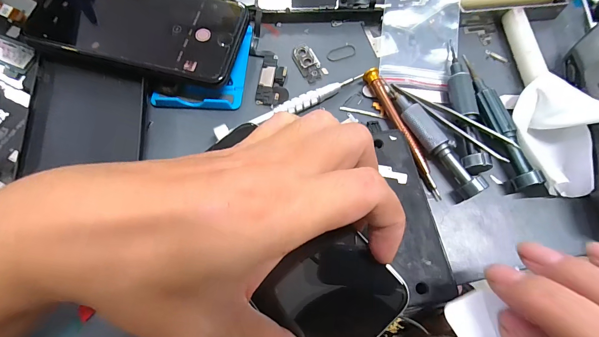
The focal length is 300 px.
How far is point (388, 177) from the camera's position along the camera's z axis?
196 millimetres

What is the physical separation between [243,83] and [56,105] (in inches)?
5.40

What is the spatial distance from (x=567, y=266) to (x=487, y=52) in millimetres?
185

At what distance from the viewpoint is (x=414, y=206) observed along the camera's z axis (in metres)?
0.189

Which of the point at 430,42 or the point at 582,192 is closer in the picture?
the point at 582,192

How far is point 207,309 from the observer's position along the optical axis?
0.118m

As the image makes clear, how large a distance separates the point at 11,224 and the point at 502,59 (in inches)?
12.25

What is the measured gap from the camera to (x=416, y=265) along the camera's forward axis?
6.97 inches

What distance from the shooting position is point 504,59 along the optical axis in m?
0.239

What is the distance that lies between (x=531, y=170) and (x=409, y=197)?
0.080 metres

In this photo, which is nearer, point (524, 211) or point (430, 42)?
point (524, 211)

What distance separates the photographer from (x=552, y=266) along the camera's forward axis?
0.127 m

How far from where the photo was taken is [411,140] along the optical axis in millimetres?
213

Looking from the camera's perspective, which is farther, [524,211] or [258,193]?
[524,211]

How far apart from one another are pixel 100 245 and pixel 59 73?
194 millimetres

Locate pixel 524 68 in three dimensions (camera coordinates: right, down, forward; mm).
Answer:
(168, -75, 227)

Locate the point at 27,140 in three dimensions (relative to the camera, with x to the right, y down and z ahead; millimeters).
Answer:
(-186, -19, 208)

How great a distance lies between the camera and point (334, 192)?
0.127 meters

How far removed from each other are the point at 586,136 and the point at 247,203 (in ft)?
0.735

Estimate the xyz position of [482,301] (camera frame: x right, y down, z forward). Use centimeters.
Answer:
(8.3, 6.0, 13.8)

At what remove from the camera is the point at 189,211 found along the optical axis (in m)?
0.115

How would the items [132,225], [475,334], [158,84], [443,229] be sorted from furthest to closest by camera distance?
[158,84], [443,229], [475,334], [132,225]

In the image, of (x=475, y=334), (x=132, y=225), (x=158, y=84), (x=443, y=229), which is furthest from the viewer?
(x=158, y=84)
